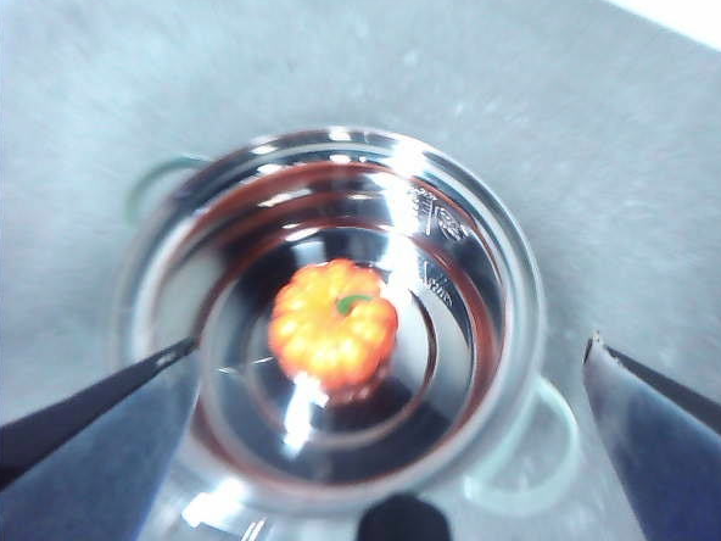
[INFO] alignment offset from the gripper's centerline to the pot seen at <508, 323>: 64mm to the right / 78mm down.
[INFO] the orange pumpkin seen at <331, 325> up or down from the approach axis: Down.
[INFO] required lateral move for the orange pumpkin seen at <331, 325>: Left.
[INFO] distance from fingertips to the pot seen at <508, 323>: 185mm.
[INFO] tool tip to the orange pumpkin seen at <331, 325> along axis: 171mm.
